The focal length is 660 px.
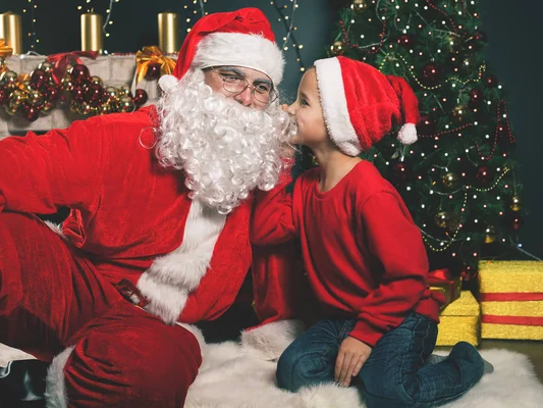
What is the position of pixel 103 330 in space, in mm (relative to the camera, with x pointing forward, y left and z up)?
(2029, 523, -395)

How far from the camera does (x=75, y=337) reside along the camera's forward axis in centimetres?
206

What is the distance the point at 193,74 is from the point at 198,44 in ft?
0.45

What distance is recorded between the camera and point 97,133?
2142 mm

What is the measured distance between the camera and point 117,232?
2209 mm

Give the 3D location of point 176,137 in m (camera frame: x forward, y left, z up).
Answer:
(2.22, 0.32, 0.23)

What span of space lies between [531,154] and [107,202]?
275 cm

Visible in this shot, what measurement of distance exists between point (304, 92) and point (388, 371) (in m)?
1.04

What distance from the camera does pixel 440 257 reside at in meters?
3.56

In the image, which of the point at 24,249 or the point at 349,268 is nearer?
the point at 24,249

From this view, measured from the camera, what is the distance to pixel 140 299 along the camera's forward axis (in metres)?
2.28

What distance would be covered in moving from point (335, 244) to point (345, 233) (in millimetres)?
69

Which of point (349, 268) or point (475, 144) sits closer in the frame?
point (349, 268)

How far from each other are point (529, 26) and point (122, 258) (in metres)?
2.85

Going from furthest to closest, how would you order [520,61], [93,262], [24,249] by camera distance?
[520,61]
[93,262]
[24,249]

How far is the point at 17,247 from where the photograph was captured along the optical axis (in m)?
1.94

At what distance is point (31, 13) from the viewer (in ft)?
14.1

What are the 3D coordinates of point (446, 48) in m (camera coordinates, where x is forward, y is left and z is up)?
(3.24, -0.86, 0.76)

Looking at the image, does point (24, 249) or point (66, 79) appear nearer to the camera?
point (24, 249)

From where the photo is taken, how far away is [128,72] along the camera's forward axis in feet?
12.3

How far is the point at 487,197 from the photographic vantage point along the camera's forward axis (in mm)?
3307

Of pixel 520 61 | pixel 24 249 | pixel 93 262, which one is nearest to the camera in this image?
pixel 24 249

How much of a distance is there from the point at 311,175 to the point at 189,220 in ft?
1.88
